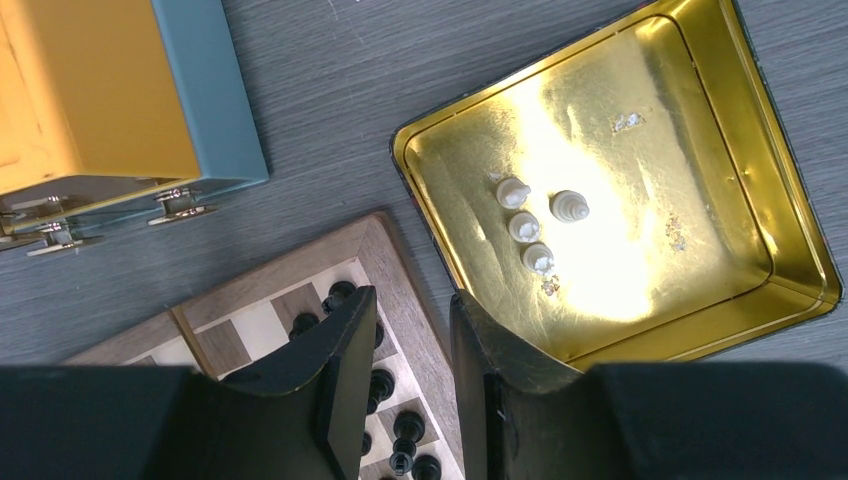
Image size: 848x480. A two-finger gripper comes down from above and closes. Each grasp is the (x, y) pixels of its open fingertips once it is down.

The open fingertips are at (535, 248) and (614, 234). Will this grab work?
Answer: No

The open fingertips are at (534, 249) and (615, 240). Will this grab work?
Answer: No

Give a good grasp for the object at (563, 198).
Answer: [[539, 214], [606, 203]]

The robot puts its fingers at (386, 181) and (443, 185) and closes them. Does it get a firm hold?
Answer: Yes

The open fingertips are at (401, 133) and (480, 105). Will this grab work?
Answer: No

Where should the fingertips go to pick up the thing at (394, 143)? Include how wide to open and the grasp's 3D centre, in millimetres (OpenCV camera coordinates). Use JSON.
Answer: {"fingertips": [[434, 77], [445, 161]], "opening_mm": 46, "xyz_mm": [12, -70, 240]}

